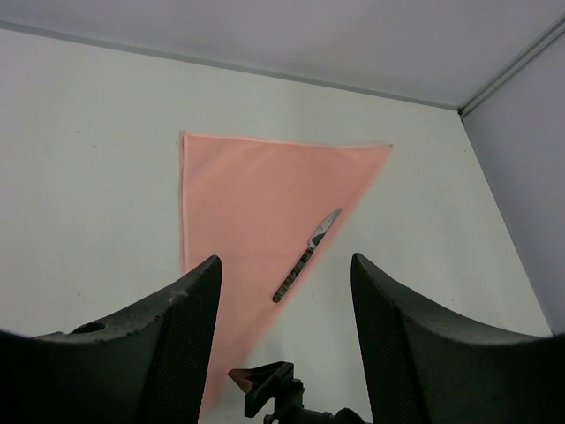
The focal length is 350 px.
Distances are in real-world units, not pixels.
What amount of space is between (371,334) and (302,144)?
63.4cm

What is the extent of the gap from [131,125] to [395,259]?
546 millimetres

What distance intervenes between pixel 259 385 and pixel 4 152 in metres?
0.495

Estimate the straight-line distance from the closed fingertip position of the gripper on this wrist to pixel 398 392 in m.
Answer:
0.077

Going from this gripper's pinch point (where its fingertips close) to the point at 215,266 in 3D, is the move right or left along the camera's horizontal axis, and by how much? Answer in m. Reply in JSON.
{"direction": "left", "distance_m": 0.027}

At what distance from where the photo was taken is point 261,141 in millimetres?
682

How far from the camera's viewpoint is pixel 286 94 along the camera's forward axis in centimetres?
76.2

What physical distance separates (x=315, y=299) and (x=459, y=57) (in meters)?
0.698

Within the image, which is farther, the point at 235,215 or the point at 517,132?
the point at 517,132

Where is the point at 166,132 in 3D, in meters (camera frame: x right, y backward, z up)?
(-0.216, -0.615, 0.146)

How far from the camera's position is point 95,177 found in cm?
53.7

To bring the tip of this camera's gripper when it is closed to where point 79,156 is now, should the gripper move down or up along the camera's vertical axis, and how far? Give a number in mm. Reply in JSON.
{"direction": "up", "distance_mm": 109}

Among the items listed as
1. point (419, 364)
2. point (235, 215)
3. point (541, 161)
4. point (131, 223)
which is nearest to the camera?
point (419, 364)

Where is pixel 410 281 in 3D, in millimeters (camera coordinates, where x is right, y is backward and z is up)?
(240, -670, -131)

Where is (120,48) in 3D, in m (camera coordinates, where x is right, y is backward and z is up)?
(-0.324, -0.665, 0.321)

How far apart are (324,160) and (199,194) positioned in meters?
0.273

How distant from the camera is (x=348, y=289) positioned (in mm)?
614

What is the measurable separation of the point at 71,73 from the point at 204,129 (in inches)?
9.54

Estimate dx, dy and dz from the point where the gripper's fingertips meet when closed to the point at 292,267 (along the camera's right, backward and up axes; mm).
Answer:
(11, -443, -73)

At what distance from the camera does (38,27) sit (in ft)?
2.014

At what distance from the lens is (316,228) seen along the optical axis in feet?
2.111

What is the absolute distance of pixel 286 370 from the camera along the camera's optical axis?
391mm

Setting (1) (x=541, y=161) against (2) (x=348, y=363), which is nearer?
(2) (x=348, y=363)

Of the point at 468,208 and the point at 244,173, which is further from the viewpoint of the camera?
the point at 468,208

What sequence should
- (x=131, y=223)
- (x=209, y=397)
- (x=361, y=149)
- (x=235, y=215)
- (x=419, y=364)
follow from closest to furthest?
(x=419, y=364) → (x=209, y=397) → (x=131, y=223) → (x=235, y=215) → (x=361, y=149)

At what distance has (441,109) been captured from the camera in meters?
0.956

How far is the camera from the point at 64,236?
1.595ft
